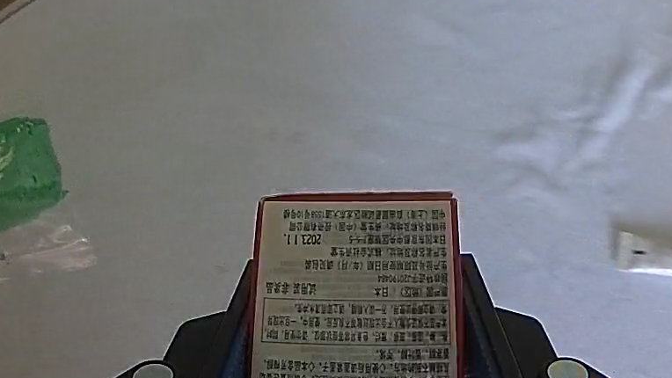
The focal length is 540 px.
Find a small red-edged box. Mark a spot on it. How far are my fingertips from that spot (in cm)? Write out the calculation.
Where the fingertips would meet: pixel (363, 293), depth ≈ 12.9 cm
Small red-edged box: pixel (354, 312), depth ≈ 9.5 cm
Forward = object depth - fingertip depth = 9.5 - 12.9 = -3.4 cm
Right of the fingertips ≈ -0.2 cm
Down from the fingertips ≈ -0.6 cm
Total distance = √(forward² + right² + down²) = √((-3.4)² + (-0.2)² + (-0.6)²) = 3.5 cm
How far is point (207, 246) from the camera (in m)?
0.267
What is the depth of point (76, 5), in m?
0.390
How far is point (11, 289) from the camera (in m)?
0.258
